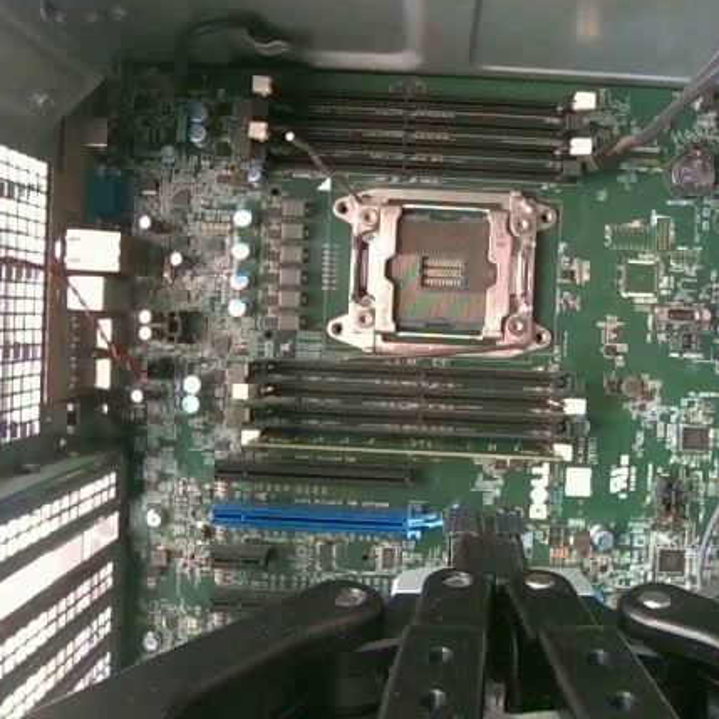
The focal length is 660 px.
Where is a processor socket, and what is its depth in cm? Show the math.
Location: (439, 258)
Opposite edges: (351, 270), (533, 276)
Apparent span = sqrt((533 - 351)^2 + (276 - 270)^2) = 182 px
True span: about 8.4 cm
Depth = focal length * true span / apparent span = 660 * 8.4 / 182 = 30.5 cm
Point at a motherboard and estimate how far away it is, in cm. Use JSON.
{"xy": [418, 317], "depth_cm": 30.5}
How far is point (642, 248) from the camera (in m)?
0.309
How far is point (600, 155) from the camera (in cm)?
28.7
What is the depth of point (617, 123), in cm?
30.7
